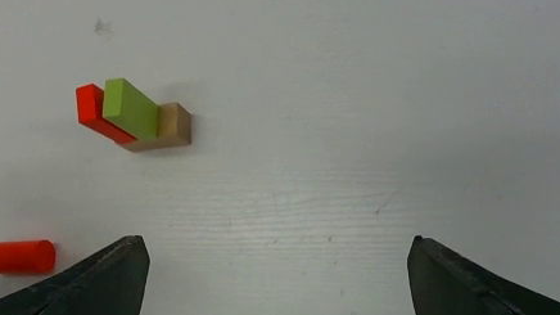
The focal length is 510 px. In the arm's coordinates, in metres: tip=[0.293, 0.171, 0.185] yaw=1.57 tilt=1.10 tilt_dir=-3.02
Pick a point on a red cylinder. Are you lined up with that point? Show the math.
Red cylinder: at (28, 256)
Going straight down, the gripper lands at: (349, 274)
Gap right in the image: about -0.226 m
Gap up in the image: about 0.015 m
Image right, in the arm's axes = (cos(yaw), sin(yaw)) = (cos(1.57), sin(1.57)) = (0.001, 1.000)
Image up, in the arm's axes = (-sin(yaw), cos(yaw)) = (-1.000, 0.001)
Move = gap right * image right + gap up * image up = -0.226 * (0.001, 1.000) + 0.015 * (-1.000, 0.001) = (-0.015, -0.226) m
Target = tip + move = (0.293, 0.171) + (-0.015, -0.226) = (0.278, -0.055) m
Length of the move = sqrt((-0.015)^2 + (-0.226)^2) = 0.226 m
Lined up (within 0.02 m)? 0.226 >= 0.02, so no
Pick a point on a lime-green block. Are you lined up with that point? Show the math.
Lime-green block: at (129, 109)
Going straight down, the gripper lands at: (349, 274)
Gap right in the image: about -0.127 m
Gap up in the image: about 0.101 m
Image right, in the arm's axes = (cos(yaw), sin(yaw)) = (cos(1.57), sin(1.57)) = (0.001, 1.000)
Image up, in the arm's axes = (-sin(yaw), cos(yaw)) = (-1.000, 0.001)
Move = gap right * image right + gap up * image up = -0.127 * (0.001, 1.000) + 0.101 * (-1.000, 0.001) = (-0.101, -0.127) m
Target = tip + move = (0.293, 0.171) + (-0.101, -0.127) = (0.192, 0.044) m
Length of the move = sqrt((-0.101)^2 + (-0.127)^2) = 0.162 m
Lined up (within 0.02 m)? 0.162 >= 0.02, so no
